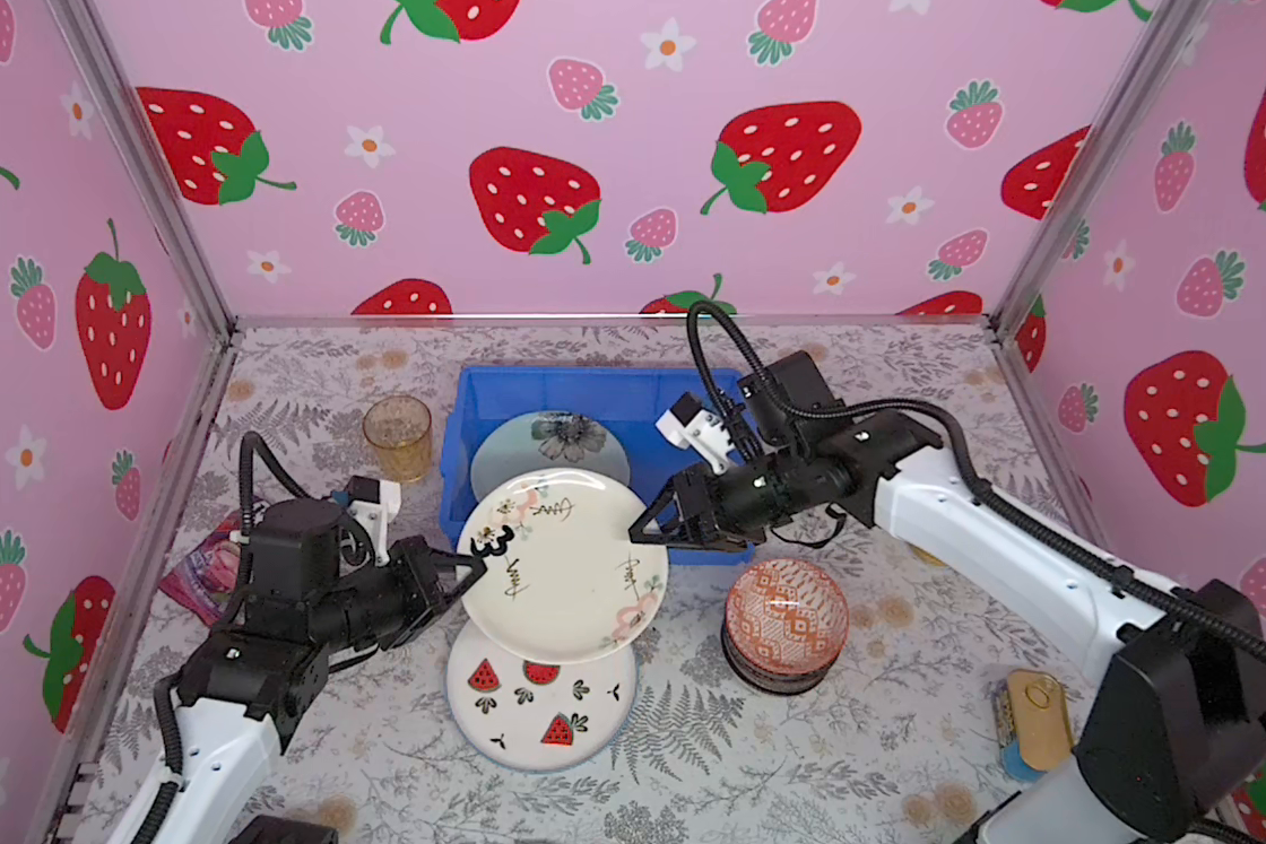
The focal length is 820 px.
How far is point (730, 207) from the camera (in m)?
1.128
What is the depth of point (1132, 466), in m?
0.987
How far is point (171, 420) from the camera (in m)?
1.174
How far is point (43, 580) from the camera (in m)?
0.841
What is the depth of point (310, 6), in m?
0.919
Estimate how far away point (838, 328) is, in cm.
123.9
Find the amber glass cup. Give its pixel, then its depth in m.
(401, 440), 0.977 m
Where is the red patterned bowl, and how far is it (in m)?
(786, 617), 0.861 m
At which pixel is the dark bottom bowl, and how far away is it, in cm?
(780, 684), 80.9 cm
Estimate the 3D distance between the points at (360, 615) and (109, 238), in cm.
63.3
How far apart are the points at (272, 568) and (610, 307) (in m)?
0.773
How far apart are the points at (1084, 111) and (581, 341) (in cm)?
70.8
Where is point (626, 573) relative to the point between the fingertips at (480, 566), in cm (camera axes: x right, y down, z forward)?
13.8, 0.7, 0.1
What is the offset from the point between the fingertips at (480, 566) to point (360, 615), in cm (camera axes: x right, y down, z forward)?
-8.4, 1.5, -11.8
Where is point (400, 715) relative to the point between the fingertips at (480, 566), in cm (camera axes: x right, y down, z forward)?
-9.6, 17.7, 9.4
